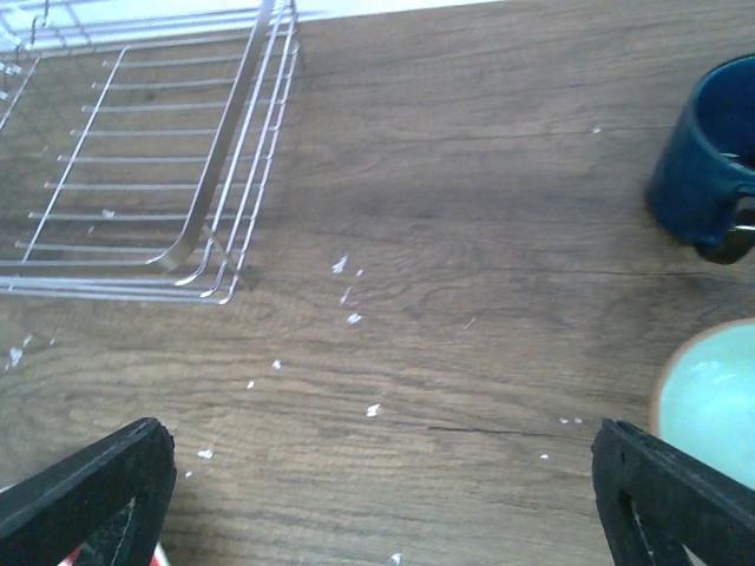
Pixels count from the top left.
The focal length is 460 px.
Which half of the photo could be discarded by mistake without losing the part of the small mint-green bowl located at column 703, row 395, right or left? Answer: Left
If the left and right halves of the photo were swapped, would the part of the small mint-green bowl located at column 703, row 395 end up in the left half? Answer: Yes
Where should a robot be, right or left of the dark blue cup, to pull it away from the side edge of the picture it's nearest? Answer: Left
